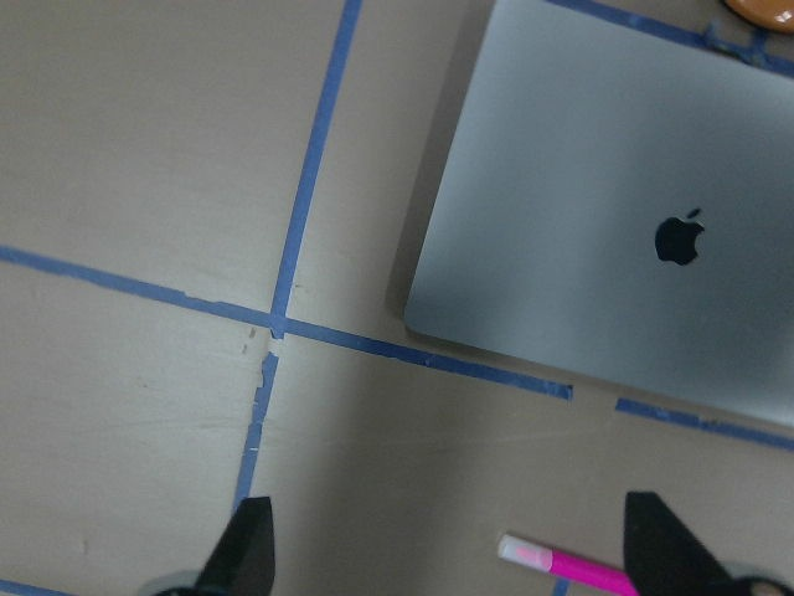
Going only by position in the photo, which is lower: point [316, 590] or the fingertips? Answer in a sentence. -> Point [316, 590] is lower in the photo.
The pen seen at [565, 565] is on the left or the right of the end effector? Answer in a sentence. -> In the photo, the pen seen at [565, 565] is found to the right of the gripper.
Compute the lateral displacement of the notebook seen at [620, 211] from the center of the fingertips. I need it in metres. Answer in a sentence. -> The TCP must translate sideways to align with the notebook seen at [620, 211], by 0.125m right.
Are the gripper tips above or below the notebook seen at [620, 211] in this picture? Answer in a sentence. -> The gripper tips appear below the notebook seen at [620, 211] in the picture.
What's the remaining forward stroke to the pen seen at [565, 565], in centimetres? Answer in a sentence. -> Along the gripper's pointing direction, the pen seen at [565, 565] lies ahead of the fingertips by 23.3cm.
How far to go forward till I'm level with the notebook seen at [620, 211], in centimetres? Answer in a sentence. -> For the fingertips to be even with the notebook seen at [620, 211], the arm must advance 21.6cm.
